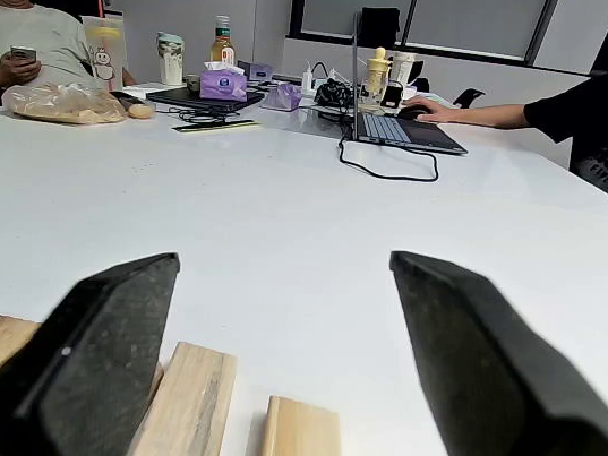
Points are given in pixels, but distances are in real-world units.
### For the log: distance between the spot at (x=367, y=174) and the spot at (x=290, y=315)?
Roughly 317 mm

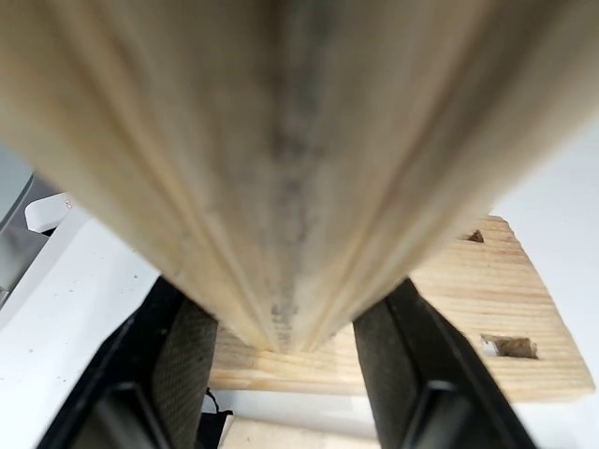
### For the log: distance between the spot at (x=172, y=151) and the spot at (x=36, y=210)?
Roughly 221 mm

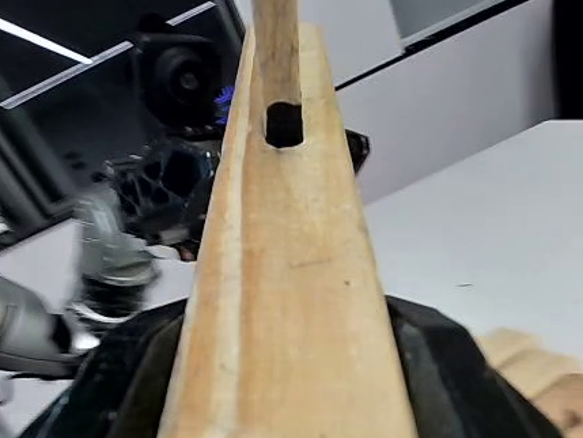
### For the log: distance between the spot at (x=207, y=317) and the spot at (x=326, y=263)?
Roughly 25 mm

